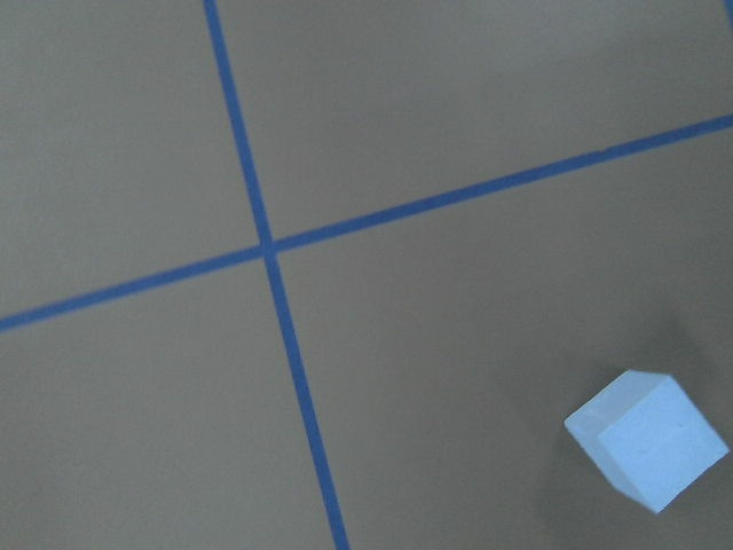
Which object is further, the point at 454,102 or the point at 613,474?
the point at 454,102

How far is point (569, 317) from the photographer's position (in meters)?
0.399

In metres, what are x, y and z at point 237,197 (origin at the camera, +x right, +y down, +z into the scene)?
(-0.099, -0.061, 0.408)

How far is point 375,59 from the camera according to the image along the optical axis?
1.368ft

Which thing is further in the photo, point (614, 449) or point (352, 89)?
point (352, 89)

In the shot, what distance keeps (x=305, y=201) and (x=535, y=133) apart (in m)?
0.186

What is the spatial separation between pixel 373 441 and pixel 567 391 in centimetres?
14.8

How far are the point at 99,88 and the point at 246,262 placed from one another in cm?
18.2

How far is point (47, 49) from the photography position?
1.373 ft

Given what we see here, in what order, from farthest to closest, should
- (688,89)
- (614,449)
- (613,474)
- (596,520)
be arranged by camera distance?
(688,89)
(596,520)
(613,474)
(614,449)

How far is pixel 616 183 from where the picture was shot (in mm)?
408

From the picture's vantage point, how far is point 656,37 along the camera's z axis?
0.418 metres

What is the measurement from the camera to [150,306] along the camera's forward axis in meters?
0.400

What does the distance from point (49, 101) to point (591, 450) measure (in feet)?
1.586

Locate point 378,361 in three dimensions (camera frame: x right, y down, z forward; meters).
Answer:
(0.009, 0.063, 0.396)

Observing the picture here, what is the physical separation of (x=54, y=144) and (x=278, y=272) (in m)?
0.202

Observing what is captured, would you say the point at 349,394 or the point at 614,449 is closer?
the point at 614,449

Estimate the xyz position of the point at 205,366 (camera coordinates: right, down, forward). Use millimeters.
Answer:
(-120, 66, 396)

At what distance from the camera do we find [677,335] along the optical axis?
0.398m

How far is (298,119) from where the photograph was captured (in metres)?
0.413

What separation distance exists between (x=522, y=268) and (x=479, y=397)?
102 millimetres

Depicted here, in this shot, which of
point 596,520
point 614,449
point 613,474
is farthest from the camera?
point 596,520

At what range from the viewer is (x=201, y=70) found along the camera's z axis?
1.367 feet
